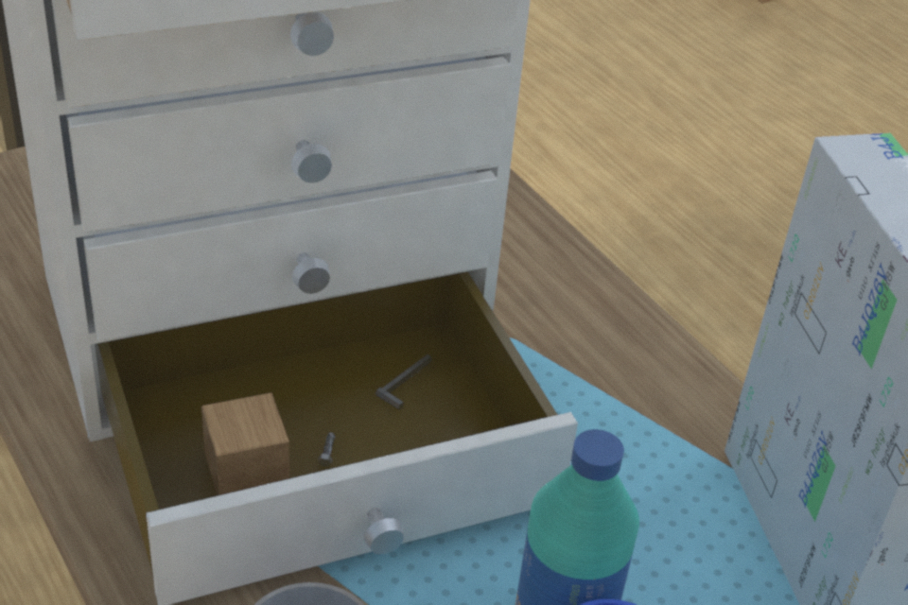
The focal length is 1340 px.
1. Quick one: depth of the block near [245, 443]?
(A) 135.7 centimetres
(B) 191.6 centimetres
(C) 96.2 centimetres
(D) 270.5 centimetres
(C) 96.2 centimetres
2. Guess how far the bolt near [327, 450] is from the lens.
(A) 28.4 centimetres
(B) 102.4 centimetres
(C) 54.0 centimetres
(B) 102.4 centimetres
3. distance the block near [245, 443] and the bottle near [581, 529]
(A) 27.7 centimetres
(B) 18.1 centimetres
(A) 27.7 centimetres
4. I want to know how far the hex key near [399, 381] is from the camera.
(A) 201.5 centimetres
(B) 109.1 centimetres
(B) 109.1 centimetres
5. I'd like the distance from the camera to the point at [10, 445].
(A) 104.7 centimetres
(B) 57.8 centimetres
(A) 104.7 centimetres
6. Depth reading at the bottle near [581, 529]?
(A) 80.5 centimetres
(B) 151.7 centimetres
(A) 80.5 centimetres
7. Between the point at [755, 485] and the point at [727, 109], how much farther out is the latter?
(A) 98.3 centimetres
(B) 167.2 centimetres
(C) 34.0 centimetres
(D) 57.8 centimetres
(B) 167.2 centimetres
